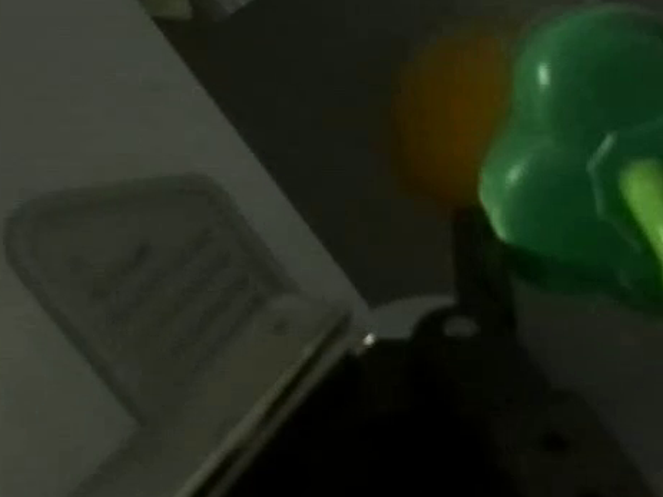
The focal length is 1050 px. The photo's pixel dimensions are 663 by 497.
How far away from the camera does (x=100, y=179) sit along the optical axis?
0.190 meters

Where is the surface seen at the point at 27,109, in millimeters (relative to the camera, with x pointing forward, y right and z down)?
(184, -51, -24)

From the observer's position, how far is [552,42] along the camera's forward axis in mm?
144

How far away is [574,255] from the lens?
0.148 m

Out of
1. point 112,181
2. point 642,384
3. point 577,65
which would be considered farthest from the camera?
point 642,384

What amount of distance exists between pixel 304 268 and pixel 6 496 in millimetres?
72

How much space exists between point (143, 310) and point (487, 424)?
0.098 meters

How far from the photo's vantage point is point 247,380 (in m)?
0.117

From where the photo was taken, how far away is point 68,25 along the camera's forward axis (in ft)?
0.642

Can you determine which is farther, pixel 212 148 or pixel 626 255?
pixel 212 148

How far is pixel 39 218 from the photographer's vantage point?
0.181m

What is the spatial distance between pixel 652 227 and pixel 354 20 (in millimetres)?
271

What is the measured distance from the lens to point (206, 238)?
0.201 m

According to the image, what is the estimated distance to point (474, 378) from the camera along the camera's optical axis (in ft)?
0.368

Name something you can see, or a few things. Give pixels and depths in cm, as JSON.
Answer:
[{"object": "green toy pepper", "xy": [610, 108], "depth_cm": 14.2}]

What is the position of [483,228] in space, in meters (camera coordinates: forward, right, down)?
(0.164, 0.024, -0.003)

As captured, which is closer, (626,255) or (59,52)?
(626,255)
